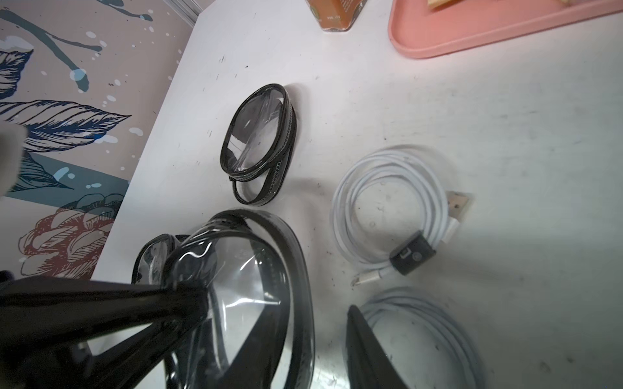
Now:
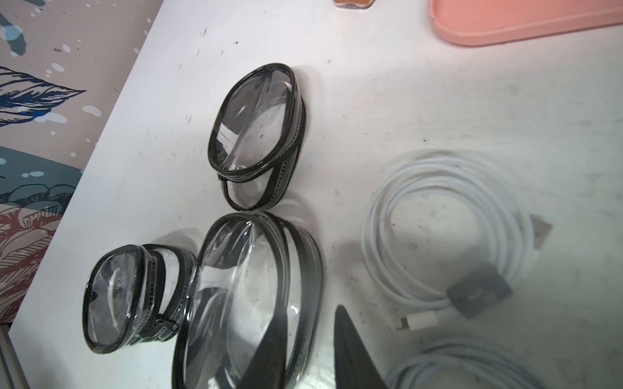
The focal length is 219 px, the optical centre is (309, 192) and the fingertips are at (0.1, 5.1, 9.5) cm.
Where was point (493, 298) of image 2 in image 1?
[420, 257]
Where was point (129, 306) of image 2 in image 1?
[163, 278]
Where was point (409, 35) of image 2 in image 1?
[377, 51]
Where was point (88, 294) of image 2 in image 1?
[134, 275]
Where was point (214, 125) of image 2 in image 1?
[226, 137]
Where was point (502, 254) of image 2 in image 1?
[427, 223]
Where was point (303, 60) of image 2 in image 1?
[297, 78]
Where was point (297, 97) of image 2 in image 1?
[287, 110]
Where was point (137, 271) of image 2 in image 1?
[169, 253]
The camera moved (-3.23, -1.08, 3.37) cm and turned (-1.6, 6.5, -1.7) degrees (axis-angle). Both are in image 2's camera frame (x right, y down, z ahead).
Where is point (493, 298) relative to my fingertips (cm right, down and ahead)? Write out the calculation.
Same point in image 1: (420, 257)
Lens distortion: small
Corrected for the turn = (420, 257) rotated by (1.6, -6.5, 1.7) degrees = (388, 250)
Parallax in x = 388 - 493 = -105 px
Pixels from centre = 388 - 309 = 79 px
Depth = (focal length * move right - pixels from centre * move ahead) / parallax = (219 * (-3.23) - 79 * 3.37) / (-105) = (-707.37 - 266.23) / (-105) = -973.6 / (-105) = 9.3 cm
Right of the camera ≈ 7.8 cm
Down from the camera ≈ 4.2 cm
Offset = (right, down, depth) - fingertips = (7.8, 4.2, 9.3) - (0.1, 5.1, 9.5) = (7.7, -0.9, -0.2) cm
Between the fingers? no
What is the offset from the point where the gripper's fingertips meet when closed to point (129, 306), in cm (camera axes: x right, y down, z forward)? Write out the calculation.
Same point in image 1: (163, 278)
Lens distortion: small
Corrected for the turn = (163, 278) rotated by (1.6, -6.5, 1.7) degrees = (123, 273)
Parallax in y = 273 - 306 = -33 px
Pixels from centre = 273 - 192 = 81 px
Depth = (focal length * move down - pixels from centre * move ahead) / parallax = (219 * (-1.08) - 81 * 3.37) / (-33) = (-236.52 - 272.97) / (-33) = -509.49 / (-33) = 15.4 cm
Right of the camera ≈ -12.7 cm
Down from the camera ≈ 7.6 cm
Offset = (right, down, depth) - fingertips = (-12.7, 7.6, 15.4) - (0.1, 5.1, 9.5) = (-12.8, 2.5, 5.9) cm
Between the fingers? no
